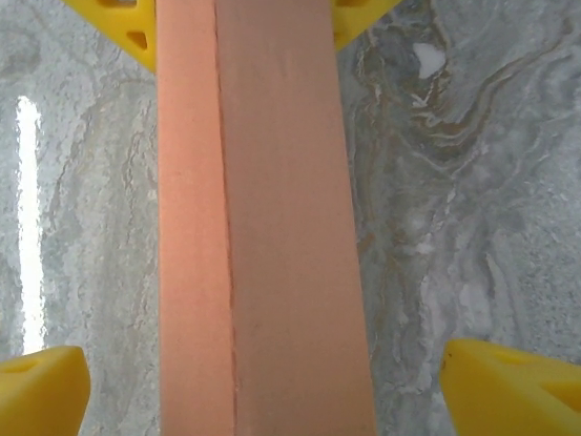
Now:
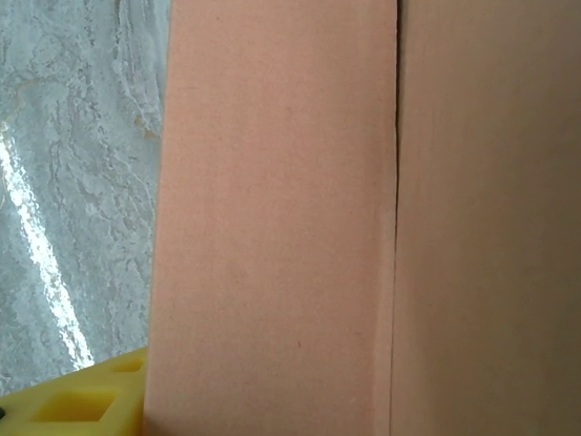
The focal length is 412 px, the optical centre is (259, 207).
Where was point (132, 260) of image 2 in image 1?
hidden
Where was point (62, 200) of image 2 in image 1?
[130, 180]
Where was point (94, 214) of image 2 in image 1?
[153, 200]
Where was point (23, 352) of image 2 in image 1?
[59, 299]
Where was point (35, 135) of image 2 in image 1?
[124, 122]
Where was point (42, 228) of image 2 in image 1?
[107, 199]
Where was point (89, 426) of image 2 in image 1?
on the gripper
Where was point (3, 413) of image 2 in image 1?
on the gripper
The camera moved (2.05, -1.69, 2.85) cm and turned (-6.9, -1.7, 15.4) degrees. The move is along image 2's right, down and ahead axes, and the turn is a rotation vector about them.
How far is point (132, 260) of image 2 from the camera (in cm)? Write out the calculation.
Same point in image 1: hidden, so can't triangulate
Depth ≈ 16.5 cm
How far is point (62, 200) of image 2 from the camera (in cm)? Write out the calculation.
Same point in image 1: (130, 180)
Lens distortion: small
Corrected for the turn = (130, 180) rotated by (6.9, 1.7, -15.4) degrees = (133, 165)
Shift in x = 133 − 62 = 71 px
Pixels from centre = 133 − 259 = -126 px
Depth = (focal length × move right − pixels from centre × move ahead) / shift = (412 × 2.05 − (-126) × 2.85) / 71 = (844.6 − (-359.1)) / 71 = 1203.7 / 71 = 17.0 cm
